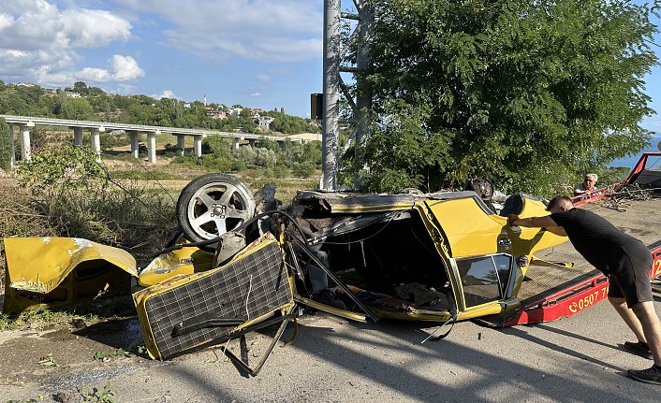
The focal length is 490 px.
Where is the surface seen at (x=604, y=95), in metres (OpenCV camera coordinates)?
(5.22, -2.02, 9.41)

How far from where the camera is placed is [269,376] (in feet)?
13.4

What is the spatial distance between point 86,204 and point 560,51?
857 cm

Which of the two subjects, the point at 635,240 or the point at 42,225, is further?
the point at 42,225

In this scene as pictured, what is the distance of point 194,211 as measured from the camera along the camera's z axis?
218 inches

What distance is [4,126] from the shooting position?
41.0 m

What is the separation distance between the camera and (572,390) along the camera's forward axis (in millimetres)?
3881

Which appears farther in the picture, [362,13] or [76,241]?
[362,13]

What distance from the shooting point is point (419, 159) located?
28.5ft

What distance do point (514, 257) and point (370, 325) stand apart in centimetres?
167

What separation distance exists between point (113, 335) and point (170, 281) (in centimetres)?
120

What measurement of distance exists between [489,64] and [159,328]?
7.27 meters

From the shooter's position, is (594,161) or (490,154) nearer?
(490,154)

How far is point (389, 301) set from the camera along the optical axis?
532 centimetres

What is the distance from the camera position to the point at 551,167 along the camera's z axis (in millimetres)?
9914

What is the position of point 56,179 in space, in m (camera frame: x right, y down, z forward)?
(-4.64, -0.38, 8.38)

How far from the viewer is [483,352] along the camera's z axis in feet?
15.1

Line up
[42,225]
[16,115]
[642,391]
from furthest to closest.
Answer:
1. [16,115]
2. [42,225]
3. [642,391]

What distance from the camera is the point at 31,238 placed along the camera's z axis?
509cm

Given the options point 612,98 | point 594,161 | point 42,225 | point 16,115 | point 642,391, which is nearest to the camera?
point 642,391

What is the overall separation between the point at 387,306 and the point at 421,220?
3.38 ft

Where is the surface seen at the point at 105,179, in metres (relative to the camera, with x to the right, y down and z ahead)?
(-3.97, -0.38, 8.70)

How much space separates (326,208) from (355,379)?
63.5 inches
